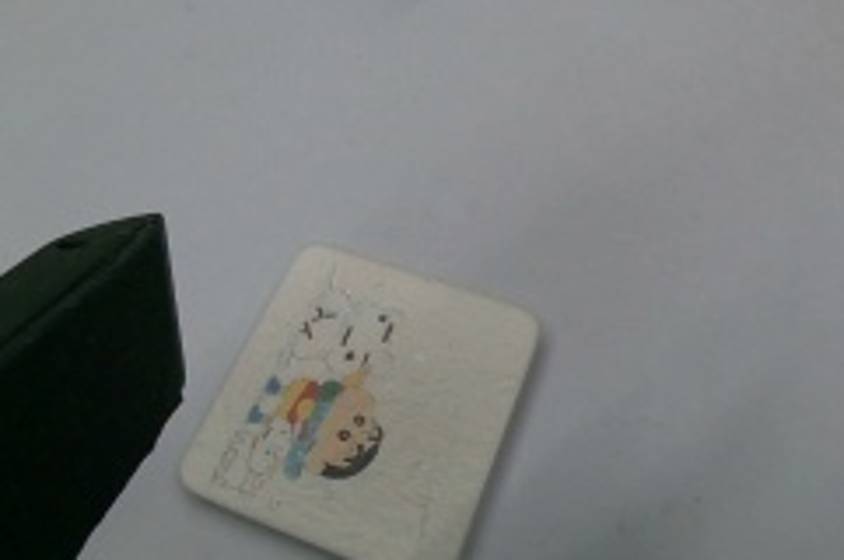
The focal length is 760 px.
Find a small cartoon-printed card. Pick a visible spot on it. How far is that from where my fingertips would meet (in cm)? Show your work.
Where the fingertips would meet: pixel (558, 244), depth ≈ 11.2 cm
Small cartoon-printed card: pixel (348, 442), depth ≈ 14.9 cm
Ahead = object depth - fingertip depth = 14.9 - 11.2 = 3.7 cm
Right of the fingertips ≈ -3.8 cm
Down from the fingertips ≈ 3.9 cm
Distance = √(ahead² + right² + down²) = √(3.7² + (-3.8)² + 3.9²) = 6.6 cm
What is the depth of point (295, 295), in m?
0.165
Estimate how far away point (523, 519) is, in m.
0.143
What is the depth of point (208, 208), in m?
0.185
